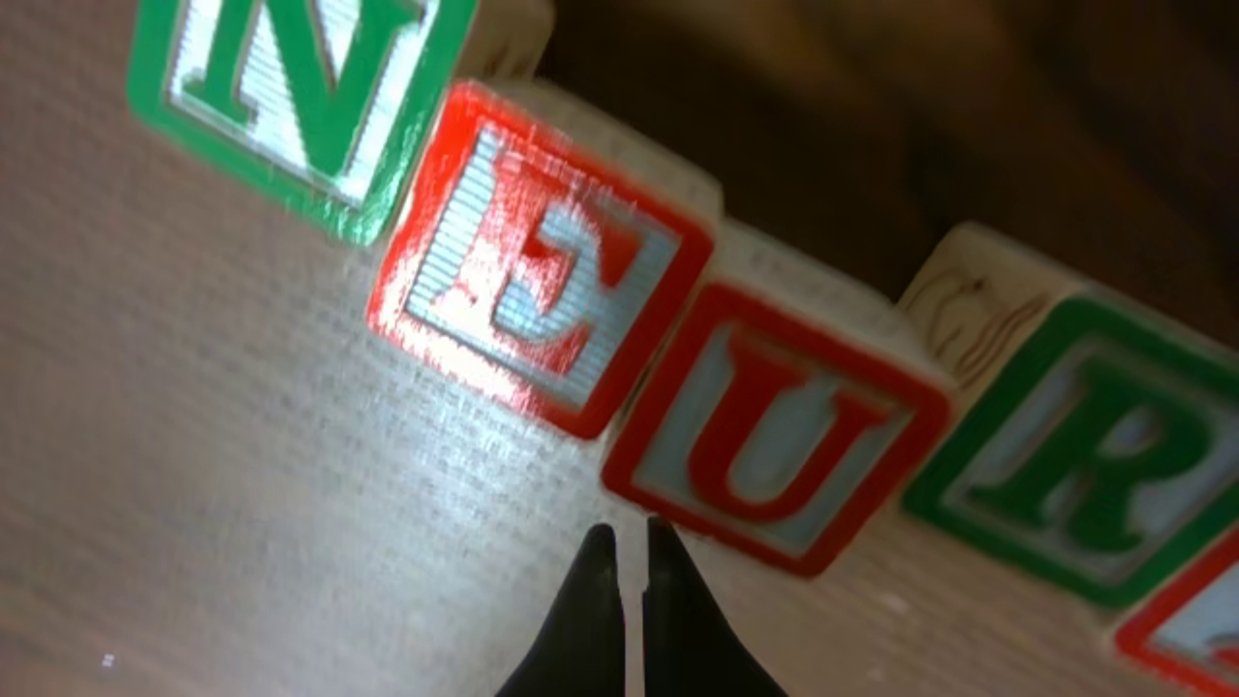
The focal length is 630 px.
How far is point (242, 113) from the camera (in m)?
0.062
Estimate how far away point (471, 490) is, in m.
0.115
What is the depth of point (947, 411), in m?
0.064
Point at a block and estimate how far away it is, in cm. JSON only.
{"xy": [1077, 477], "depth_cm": 6.5}
